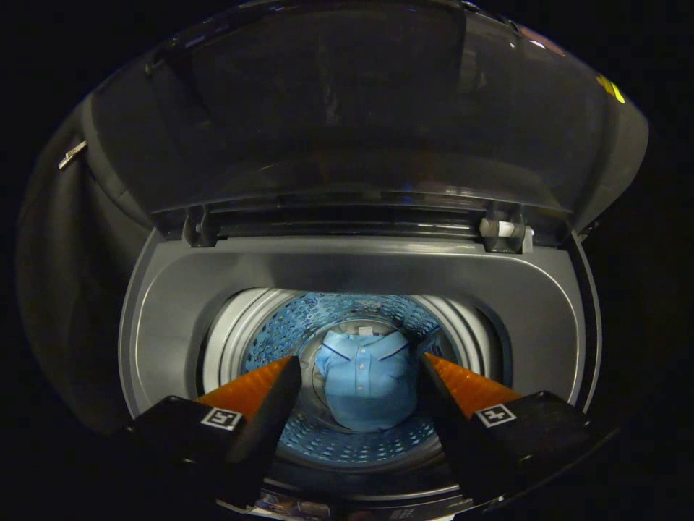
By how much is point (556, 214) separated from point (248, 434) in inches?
8.89

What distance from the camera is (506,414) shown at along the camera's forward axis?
56 mm

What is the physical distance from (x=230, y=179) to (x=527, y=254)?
0.671ft

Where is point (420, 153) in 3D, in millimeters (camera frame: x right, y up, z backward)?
(38, 65, -109)

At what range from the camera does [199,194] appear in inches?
5.71

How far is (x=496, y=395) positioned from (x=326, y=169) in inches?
6.51

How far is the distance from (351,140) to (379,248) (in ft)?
0.240

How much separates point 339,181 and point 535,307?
16.4 centimetres

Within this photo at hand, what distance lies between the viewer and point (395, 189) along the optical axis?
0.130 m

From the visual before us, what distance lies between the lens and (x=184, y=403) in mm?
66

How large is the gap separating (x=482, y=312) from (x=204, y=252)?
229 mm

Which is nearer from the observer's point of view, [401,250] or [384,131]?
[384,131]

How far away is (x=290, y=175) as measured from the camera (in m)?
0.131

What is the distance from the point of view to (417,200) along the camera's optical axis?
0.135m

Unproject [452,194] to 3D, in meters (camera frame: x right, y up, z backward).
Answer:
(0.062, 0.046, -0.126)

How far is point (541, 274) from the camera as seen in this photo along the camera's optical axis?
0.117 meters

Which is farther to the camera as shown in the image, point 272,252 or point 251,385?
point 272,252

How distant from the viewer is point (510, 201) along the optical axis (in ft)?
0.392

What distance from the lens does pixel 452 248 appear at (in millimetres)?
135

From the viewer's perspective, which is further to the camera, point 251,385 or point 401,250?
point 401,250

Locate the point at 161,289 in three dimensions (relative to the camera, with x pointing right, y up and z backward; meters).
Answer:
(-0.166, -0.027, -0.162)
